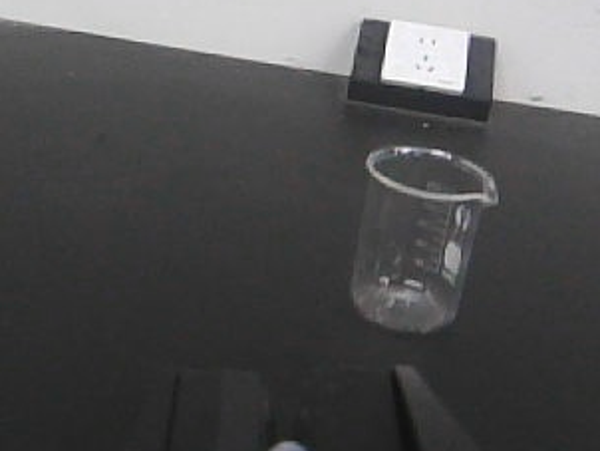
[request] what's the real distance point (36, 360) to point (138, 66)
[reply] roughly 55.3 centimetres
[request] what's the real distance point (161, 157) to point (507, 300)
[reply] roughly 32.1 centimetres
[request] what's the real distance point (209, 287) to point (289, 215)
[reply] roughly 13.4 centimetres
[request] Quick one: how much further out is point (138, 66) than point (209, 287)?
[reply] roughly 40.2 centimetres
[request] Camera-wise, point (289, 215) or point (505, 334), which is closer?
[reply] point (505, 334)
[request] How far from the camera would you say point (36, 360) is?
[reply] roughly 54.2 centimetres
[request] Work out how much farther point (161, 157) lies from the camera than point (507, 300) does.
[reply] roughly 15.8 centimetres
